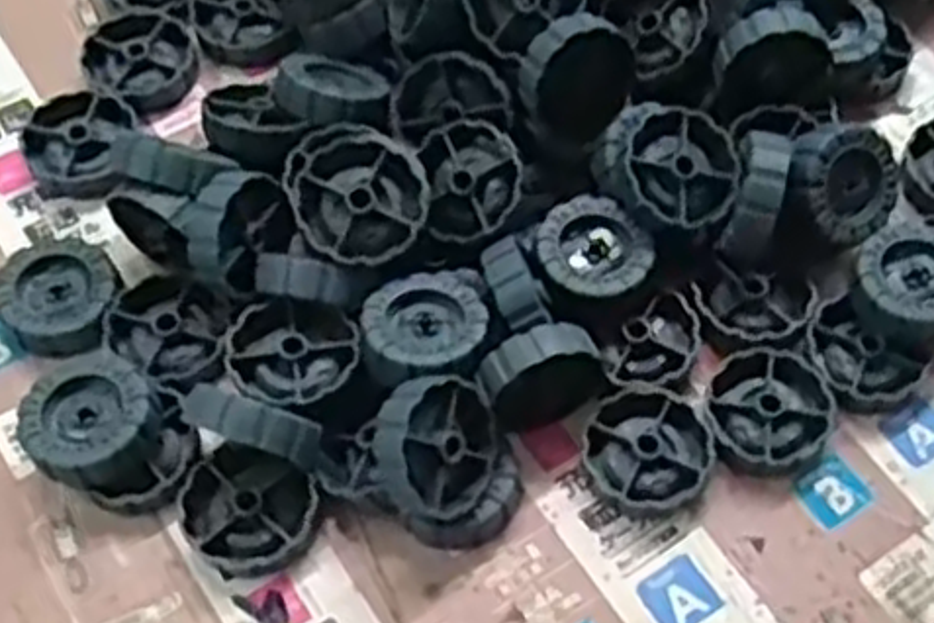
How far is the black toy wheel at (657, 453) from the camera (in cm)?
38.2
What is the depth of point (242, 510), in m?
0.362
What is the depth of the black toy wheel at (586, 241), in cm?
39.5
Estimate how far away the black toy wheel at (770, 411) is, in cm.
38.9
